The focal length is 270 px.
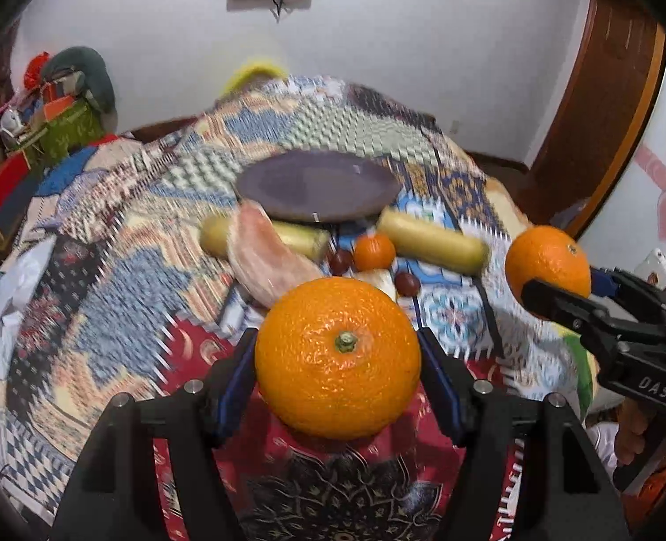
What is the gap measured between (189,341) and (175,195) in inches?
7.70

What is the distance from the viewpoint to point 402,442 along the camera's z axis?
0.449ft

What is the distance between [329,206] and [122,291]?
0.717 ft

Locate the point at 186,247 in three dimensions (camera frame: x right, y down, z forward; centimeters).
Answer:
(-13.6, -2.1, 22.7)

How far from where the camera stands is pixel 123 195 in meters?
0.271

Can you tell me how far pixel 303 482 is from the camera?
4.38 inches

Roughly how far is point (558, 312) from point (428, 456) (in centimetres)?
11.0

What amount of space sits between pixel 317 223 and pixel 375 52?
4.533 feet

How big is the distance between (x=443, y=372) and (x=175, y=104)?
5.391 feet

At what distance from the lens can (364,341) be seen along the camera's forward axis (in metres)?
0.087

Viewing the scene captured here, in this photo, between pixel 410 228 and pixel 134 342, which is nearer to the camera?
pixel 134 342

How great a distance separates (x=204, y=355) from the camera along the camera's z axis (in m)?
0.153

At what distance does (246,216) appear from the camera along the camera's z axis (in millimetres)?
204

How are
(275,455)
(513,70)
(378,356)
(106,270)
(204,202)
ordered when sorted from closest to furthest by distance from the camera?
1. (378,356)
2. (275,455)
3. (106,270)
4. (204,202)
5. (513,70)

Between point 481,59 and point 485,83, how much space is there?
6.93 inches

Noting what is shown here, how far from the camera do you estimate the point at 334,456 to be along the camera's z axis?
12.8 centimetres

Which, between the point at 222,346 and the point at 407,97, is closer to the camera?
the point at 222,346

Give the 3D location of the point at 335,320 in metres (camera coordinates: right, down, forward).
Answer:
(0.001, 0.017, 0.090)

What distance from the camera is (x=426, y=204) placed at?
1.012 ft

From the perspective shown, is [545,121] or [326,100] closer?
[326,100]

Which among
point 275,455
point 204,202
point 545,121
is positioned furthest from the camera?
point 545,121

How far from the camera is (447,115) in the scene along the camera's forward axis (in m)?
1.437

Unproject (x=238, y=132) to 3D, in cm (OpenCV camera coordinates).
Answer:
(-16.4, -23.5, 40.5)
